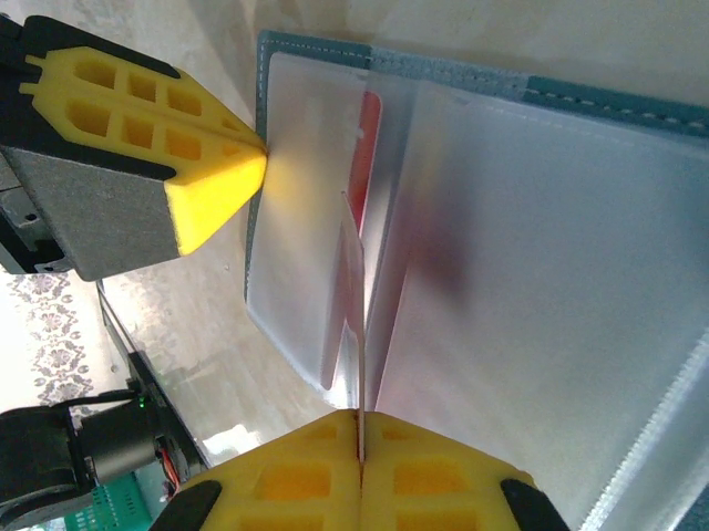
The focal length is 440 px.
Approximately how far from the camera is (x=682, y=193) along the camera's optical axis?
0.206 feet

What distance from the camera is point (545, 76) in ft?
0.247

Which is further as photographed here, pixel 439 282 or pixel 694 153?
pixel 439 282

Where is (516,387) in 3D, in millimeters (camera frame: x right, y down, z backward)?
(35, 25, -93)

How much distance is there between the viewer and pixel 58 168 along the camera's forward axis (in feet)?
0.336

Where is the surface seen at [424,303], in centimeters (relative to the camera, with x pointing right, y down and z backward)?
(1.7, 0.8, -10.8)

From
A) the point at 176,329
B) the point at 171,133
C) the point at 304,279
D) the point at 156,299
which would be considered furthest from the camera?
the point at 156,299

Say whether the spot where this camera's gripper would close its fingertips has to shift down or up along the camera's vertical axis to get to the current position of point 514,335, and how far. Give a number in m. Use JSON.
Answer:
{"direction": "up", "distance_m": 0.022}

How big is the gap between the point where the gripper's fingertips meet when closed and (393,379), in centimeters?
3.3

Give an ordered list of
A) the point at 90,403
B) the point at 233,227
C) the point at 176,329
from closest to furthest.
the point at 233,227 → the point at 176,329 → the point at 90,403

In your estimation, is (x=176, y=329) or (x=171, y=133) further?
(x=176, y=329)

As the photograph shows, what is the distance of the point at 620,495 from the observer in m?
0.079

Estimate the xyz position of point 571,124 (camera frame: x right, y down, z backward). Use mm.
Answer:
(37, -25, -73)

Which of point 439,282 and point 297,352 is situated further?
point 297,352

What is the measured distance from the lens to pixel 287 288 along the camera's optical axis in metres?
0.156

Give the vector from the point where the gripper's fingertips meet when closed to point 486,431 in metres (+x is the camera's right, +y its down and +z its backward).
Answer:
(0.030, 0.003, -0.009)

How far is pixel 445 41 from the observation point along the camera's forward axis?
0.294ft

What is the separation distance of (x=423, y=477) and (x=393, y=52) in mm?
90

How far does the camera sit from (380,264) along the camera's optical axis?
11.5 centimetres

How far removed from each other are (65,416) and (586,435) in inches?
16.76

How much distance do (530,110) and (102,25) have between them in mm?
348

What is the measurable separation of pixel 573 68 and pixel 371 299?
0.071 meters

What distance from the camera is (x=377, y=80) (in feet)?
0.347

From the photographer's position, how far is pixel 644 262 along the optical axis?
0.226ft

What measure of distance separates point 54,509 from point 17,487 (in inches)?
1.47

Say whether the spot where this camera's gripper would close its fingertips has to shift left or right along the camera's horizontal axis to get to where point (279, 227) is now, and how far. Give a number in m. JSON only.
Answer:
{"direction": "left", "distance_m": 0.026}
